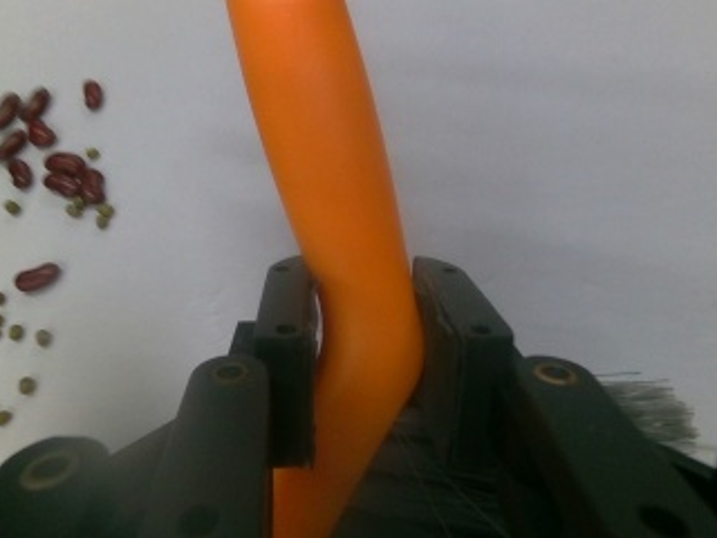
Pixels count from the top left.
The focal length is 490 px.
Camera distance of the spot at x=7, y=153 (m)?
0.175 m
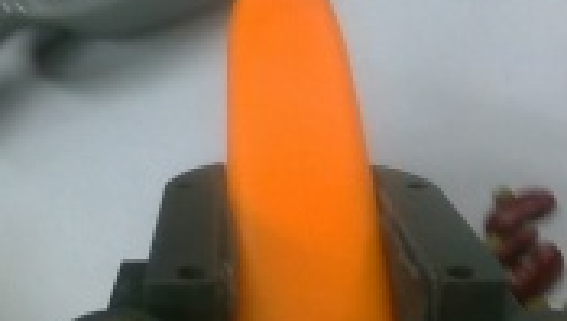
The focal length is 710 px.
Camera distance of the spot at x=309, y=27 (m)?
0.097 m
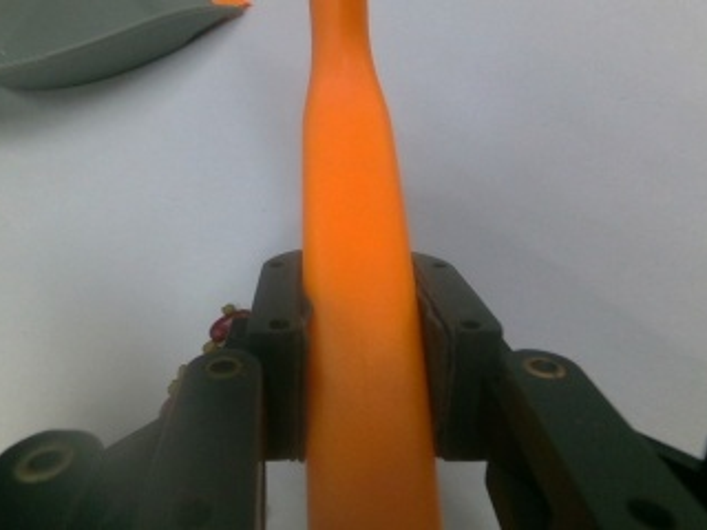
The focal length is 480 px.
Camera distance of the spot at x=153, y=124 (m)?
0.213 m
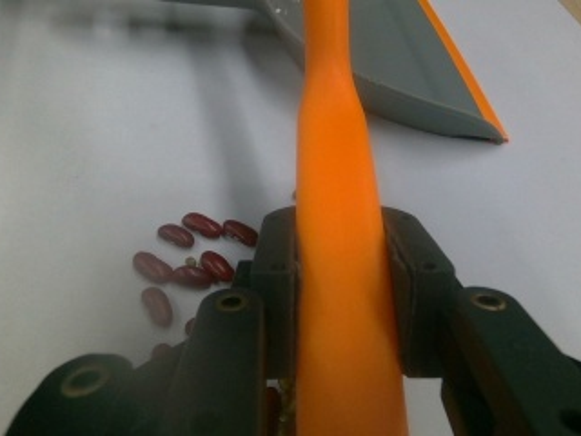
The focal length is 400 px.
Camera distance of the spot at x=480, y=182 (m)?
0.213 m
